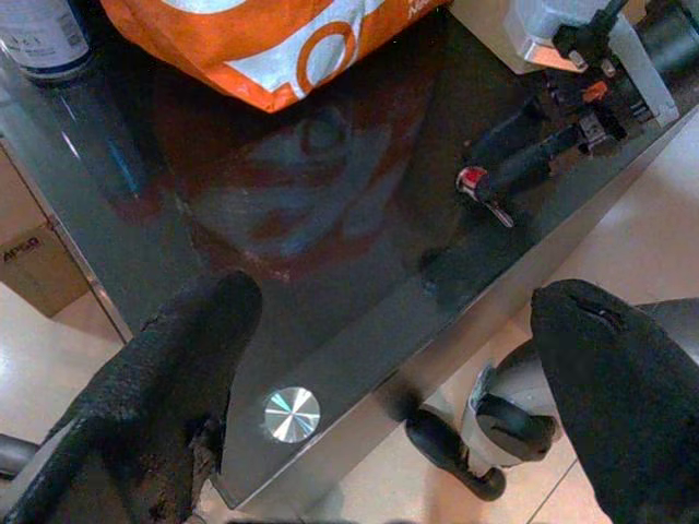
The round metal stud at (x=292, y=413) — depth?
9.0 in
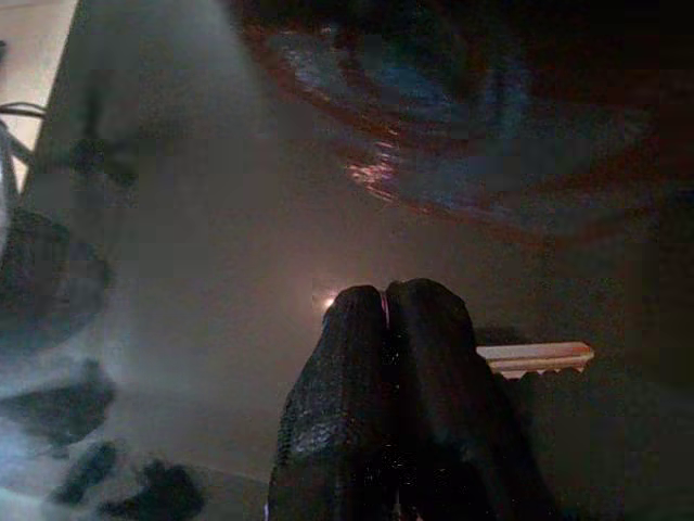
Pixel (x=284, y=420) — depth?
2.6 in
